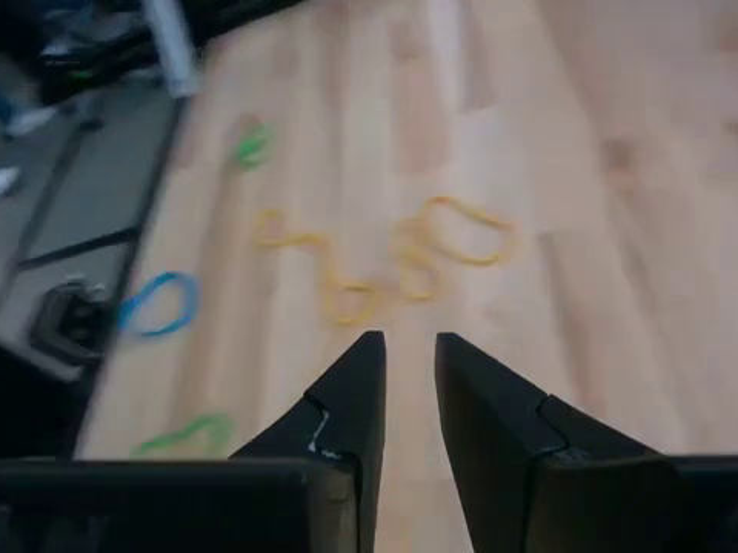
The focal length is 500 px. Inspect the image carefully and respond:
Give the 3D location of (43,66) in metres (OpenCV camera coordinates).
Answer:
(-0.437, -0.282, 0.667)

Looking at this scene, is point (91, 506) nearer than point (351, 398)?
Yes

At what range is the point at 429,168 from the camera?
1.190 ft

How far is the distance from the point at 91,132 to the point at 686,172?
283.5 centimetres

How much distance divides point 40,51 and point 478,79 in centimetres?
59.8

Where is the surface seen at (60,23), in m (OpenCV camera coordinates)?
(-0.412, -0.338, 0.663)

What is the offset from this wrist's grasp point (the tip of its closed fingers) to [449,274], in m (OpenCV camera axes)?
(0.038, -0.019, 0.198)

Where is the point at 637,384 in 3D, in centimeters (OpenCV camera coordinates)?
(12.7, 5.1, 23.5)

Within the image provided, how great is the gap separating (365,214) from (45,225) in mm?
2312

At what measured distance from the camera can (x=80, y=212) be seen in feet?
7.020

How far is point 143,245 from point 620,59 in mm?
406

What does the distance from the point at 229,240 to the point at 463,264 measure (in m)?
0.193

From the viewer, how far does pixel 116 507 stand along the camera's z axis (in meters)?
0.035

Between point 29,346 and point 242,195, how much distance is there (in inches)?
7.46

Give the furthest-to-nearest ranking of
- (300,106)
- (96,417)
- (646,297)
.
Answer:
(300,106) → (96,417) → (646,297)

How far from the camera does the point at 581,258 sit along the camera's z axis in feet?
0.920

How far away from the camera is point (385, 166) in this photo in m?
0.380

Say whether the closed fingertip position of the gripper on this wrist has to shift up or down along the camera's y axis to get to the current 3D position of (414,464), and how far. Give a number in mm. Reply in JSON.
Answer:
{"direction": "down", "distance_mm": 77}

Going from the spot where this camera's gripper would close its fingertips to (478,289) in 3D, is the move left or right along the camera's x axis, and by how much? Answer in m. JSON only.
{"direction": "right", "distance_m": 0.053}

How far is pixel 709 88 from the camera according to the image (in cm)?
31.1

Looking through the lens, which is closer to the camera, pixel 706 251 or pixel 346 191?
pixel 706 251

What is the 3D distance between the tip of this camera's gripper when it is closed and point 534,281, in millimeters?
193

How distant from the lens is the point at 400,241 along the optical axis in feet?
1.099

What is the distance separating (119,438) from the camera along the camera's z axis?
33.1 cm

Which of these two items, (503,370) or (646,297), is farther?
(646,297)

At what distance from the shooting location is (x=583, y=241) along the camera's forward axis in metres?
0.286

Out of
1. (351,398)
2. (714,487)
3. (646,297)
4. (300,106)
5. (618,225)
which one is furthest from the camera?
(300,106)
